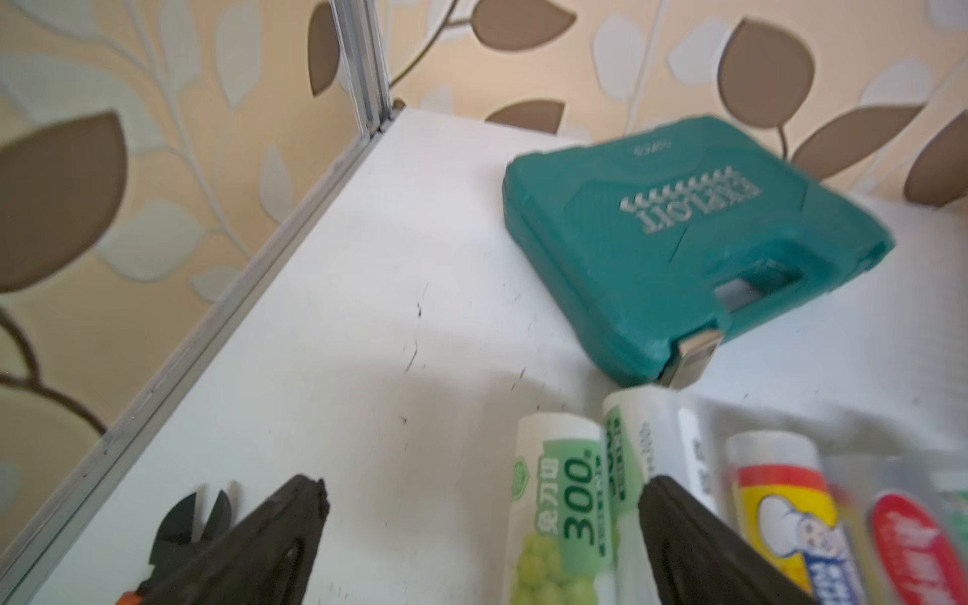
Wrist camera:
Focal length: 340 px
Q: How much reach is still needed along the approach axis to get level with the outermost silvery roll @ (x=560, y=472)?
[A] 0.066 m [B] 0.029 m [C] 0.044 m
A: [C] 0.044 m
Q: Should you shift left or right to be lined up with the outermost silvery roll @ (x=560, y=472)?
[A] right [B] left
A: [A] right
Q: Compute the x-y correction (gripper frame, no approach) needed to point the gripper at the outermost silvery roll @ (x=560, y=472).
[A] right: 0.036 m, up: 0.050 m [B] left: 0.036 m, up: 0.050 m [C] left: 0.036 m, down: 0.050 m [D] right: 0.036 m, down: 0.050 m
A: [D] right: 0.036 m, down: 0.050 m
